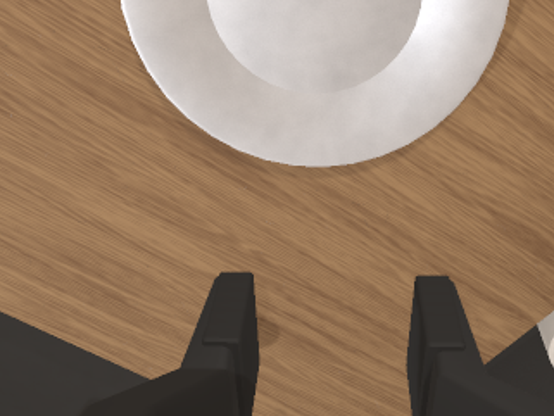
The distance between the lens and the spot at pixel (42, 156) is 45.8 cm.
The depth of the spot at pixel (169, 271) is 51.3 cm.
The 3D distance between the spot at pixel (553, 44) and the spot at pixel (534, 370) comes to 149.0 cm.
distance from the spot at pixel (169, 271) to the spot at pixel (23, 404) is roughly 184.9 cm
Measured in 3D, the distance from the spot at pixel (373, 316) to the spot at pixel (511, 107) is 21.7 cm.
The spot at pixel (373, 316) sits 52.1 cm from the camera.
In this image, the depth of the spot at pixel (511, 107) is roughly 39.8 cm.
